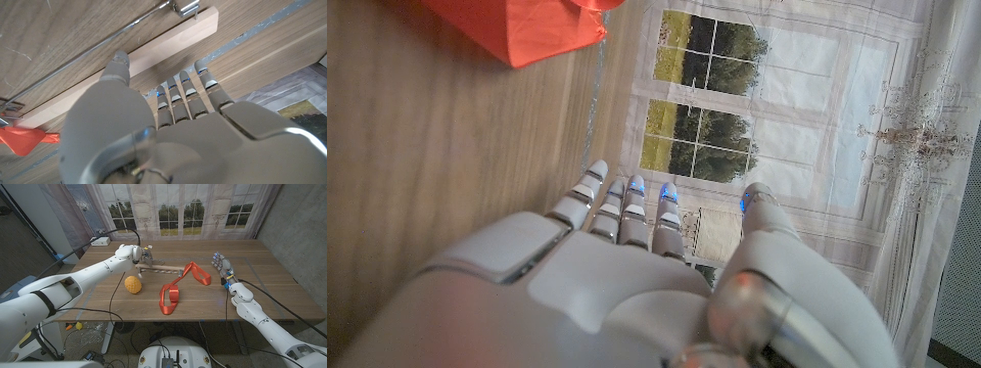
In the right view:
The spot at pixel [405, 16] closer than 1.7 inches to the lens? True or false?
False
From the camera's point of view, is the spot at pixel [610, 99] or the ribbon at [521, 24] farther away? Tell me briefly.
That's the spot at pixel [610, 99].
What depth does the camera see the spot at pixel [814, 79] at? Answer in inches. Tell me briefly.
About 21.0 inches.
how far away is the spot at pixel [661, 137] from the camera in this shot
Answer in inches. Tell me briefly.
That's 21.3 inches.
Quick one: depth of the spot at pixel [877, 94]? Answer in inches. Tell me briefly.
Close to 21.3 inches.
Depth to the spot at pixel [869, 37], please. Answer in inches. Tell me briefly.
It's about 20.8 inches away.
